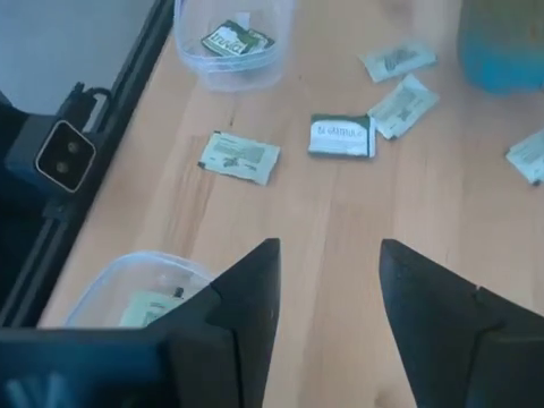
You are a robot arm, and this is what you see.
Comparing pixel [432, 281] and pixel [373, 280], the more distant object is pixel [373, 280].
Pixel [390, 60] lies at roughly 32 centimetres from the camera.
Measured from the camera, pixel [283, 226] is 27 centimetres away.
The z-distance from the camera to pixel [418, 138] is 29 centimetres.
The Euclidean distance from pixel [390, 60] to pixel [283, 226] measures 18 centimetres.
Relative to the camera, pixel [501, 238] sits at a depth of 25 centimetres.
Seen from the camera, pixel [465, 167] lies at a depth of 27 centimetres.
